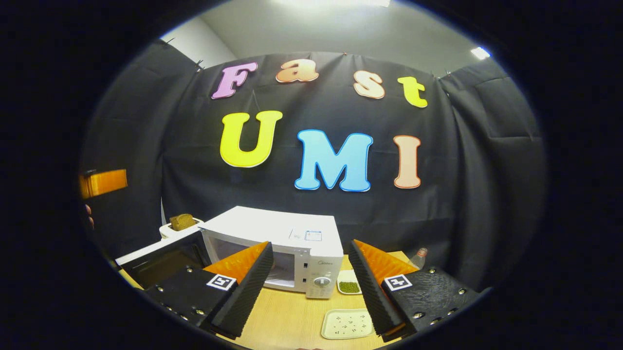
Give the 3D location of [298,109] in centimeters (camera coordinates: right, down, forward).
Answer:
(-6.4, -36.4, 65.8)

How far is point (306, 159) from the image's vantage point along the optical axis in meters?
0.666

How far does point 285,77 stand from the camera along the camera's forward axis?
650 mm

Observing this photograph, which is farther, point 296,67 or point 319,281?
point 296,67

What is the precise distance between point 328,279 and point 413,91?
3.666 feet

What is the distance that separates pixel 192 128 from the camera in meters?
0.635

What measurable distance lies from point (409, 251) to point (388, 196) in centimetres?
39.5

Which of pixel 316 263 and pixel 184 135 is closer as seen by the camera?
pixel 316 263

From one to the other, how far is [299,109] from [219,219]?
2.013ft

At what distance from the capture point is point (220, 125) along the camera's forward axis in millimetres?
646

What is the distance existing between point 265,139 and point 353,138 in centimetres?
39.4

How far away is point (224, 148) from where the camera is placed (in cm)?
64.9

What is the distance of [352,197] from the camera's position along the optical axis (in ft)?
2.174

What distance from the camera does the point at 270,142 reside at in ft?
2.144

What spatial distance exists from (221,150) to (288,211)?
1.511ft

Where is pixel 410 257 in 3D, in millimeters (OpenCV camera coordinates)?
(546, 498, 632)

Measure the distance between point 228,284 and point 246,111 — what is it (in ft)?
2.606

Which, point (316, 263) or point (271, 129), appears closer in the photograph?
point (316, 263)

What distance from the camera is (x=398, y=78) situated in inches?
25.67

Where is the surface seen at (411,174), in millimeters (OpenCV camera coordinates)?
(480, -21, 651)

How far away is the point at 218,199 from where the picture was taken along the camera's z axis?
2.158ft
